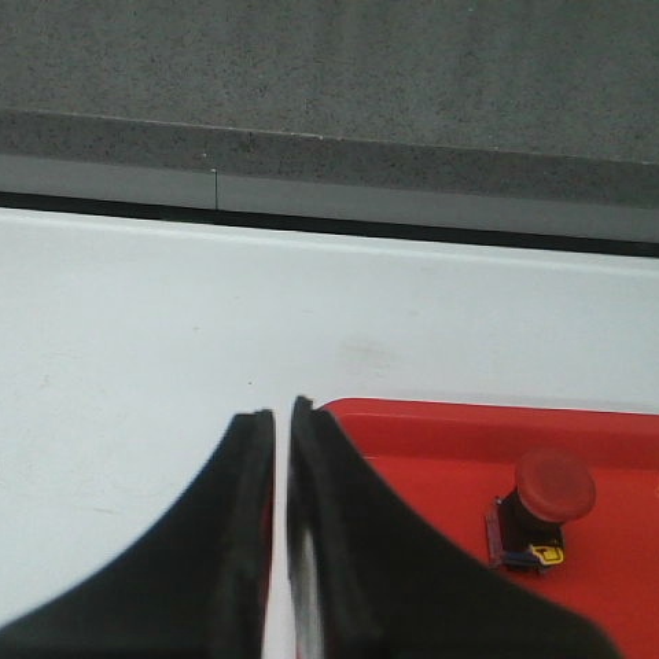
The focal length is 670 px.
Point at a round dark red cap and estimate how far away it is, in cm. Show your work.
Position in the image: (552, 481)
Opposite edges: (516, 486), (593, 486)
Apparent size = 593 - 516 = 77 px
True size: about 3.7 cm
Depth = focal length * true size / apparent size = 670 * 3.7 / 77 = 32.2 cm
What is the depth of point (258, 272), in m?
0.534
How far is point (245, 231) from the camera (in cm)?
56.9
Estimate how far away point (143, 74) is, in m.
0.545
